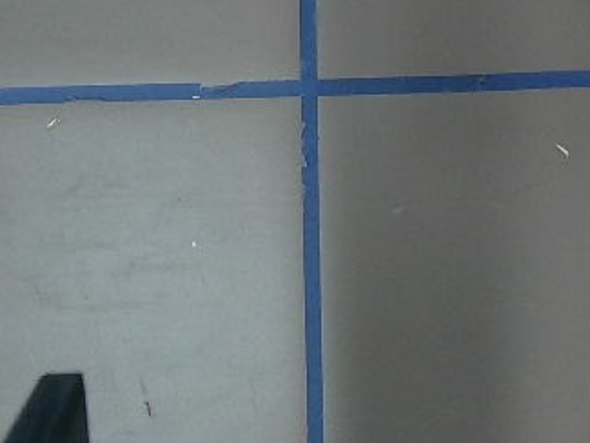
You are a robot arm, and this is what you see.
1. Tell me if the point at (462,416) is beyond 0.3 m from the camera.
Yes.
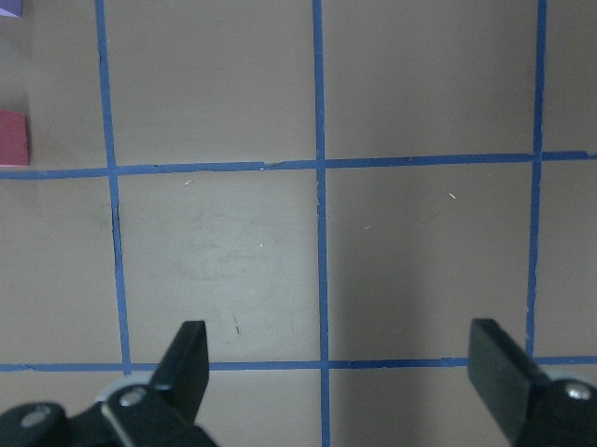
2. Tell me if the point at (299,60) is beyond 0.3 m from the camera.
Yes.
